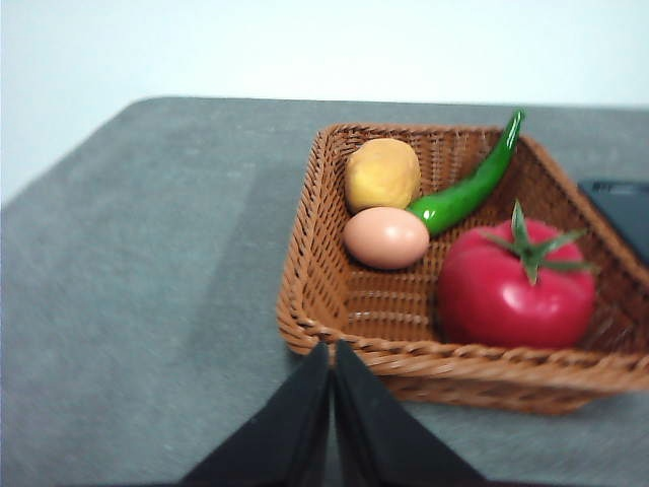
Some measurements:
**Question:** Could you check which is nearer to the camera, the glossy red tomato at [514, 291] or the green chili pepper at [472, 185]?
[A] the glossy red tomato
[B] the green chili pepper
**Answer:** [A]

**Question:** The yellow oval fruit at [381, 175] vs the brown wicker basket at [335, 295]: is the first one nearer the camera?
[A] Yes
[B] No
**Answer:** [B]

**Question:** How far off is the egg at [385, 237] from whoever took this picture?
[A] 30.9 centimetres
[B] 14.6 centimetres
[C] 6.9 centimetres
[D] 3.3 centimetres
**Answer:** [A]

